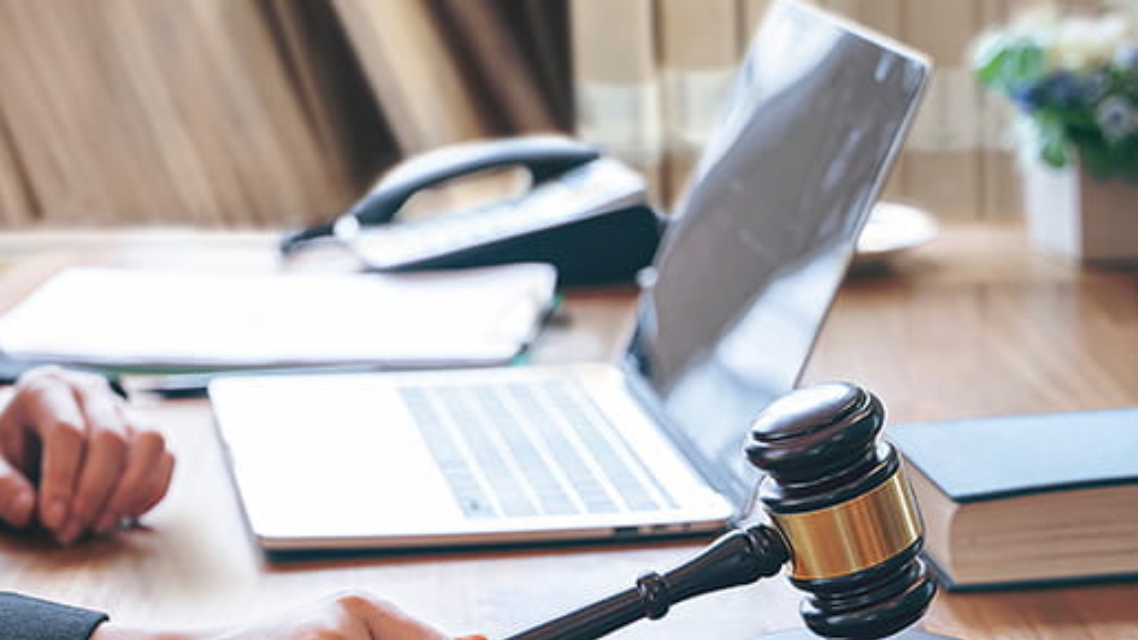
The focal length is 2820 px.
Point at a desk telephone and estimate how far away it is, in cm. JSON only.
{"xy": [512, 229], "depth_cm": 148.9}
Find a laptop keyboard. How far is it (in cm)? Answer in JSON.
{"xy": [530, 450], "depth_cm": 116.8}
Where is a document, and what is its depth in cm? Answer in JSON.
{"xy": [280, 317], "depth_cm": 141.3}
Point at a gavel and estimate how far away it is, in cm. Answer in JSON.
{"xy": [807, 530], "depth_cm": 88.4}
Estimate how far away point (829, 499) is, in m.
0.876
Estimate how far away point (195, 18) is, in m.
1.810
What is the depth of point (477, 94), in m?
1.790
